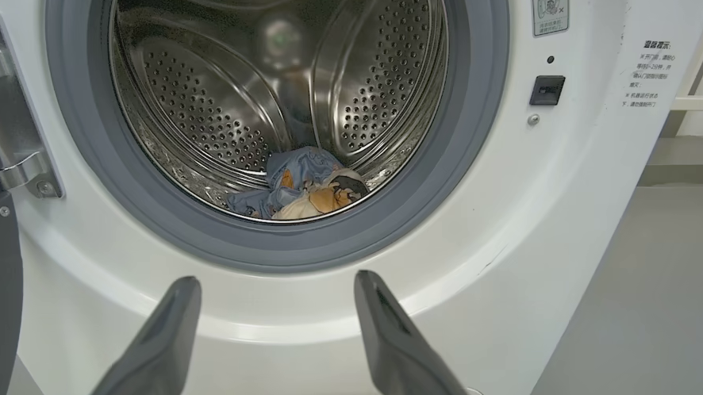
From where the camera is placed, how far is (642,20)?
0.941 ft

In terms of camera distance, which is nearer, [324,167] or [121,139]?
[121,139]

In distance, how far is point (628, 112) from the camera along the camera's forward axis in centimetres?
32.1

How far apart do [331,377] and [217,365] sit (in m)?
0.126

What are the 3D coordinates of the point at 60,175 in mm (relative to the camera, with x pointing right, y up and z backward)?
(-236, 19, -285)

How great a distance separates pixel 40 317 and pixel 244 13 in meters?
0.447

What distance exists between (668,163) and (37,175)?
155.0 cm

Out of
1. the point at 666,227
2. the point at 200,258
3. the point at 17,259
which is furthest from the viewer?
the point at 666,227

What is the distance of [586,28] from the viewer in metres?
0.300

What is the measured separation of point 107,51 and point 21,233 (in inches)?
6.61

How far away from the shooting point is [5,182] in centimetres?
24.2

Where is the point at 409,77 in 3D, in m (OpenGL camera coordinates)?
(0.088, 0.187, -0.640)

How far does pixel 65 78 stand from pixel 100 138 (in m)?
0.048

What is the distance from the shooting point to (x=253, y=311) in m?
0.385

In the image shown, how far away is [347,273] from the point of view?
0.382 meters

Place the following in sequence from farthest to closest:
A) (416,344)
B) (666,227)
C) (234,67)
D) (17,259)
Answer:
(666,227) → (234,67) → (17,259) → (416,344)

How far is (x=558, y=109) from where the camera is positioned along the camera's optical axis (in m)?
0.329

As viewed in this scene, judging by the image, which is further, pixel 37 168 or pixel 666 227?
pixel 666 227

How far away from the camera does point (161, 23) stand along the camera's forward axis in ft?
1.733

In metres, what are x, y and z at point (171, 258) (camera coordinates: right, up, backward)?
(-0.167, -0.057, -0.343)

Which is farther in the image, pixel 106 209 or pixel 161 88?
pixel 161 88

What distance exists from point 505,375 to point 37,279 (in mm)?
504

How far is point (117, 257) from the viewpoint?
33.2cm
